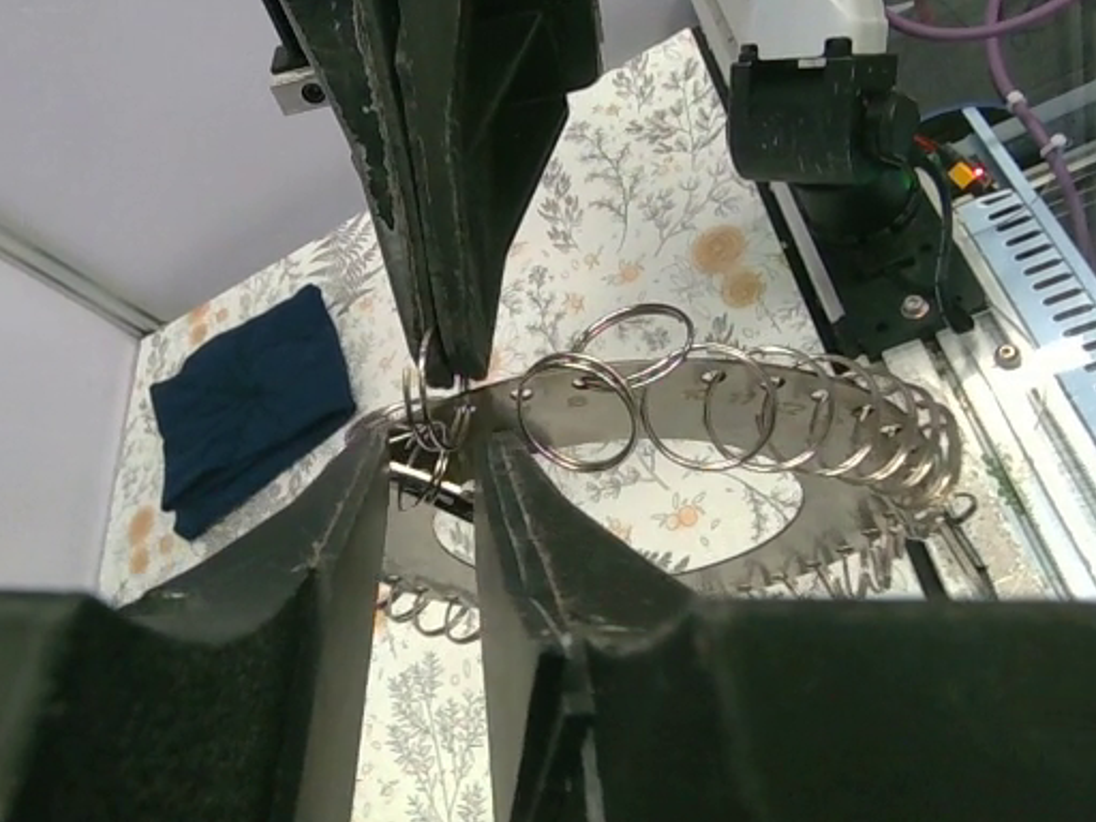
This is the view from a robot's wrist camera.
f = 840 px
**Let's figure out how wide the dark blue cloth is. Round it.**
21 cm

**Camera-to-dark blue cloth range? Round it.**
77 cm

